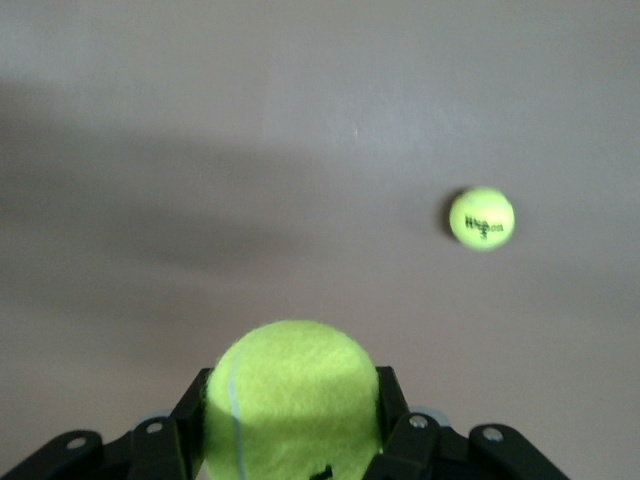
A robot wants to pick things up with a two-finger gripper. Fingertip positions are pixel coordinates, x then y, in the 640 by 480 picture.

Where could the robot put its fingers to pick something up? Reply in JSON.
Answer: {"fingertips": [[460, 251], [497, 182]]}

